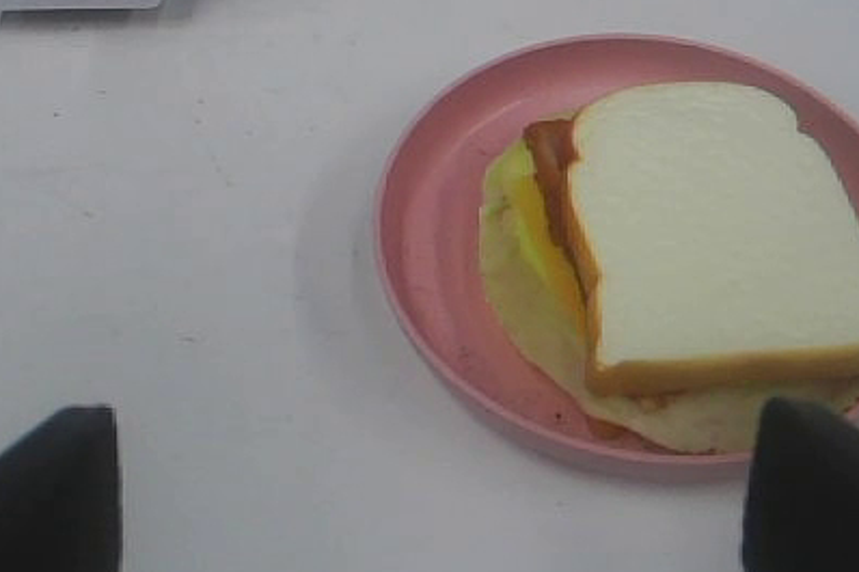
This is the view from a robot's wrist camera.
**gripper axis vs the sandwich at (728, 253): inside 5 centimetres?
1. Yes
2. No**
2. No

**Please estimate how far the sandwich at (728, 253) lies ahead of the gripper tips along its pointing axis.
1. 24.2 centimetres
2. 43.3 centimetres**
1. 24.2 centimetres

